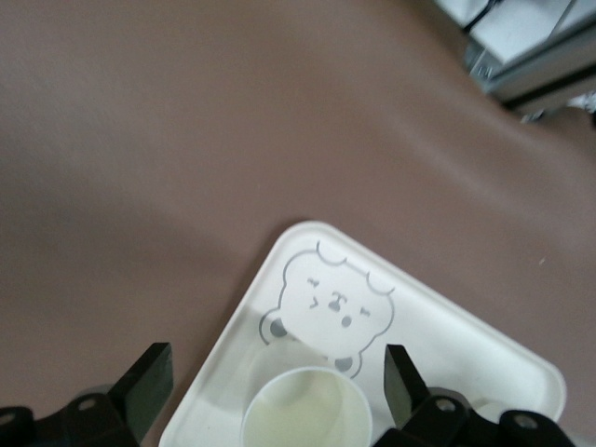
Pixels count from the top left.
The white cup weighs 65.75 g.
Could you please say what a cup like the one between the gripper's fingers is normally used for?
Holding drinks
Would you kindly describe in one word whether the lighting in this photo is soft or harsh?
Soft
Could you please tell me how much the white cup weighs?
65.75 g
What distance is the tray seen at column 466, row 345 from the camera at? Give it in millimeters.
312 millimetres
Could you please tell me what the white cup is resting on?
The white cup is on a white tray with a cartoon animal drawn on it.
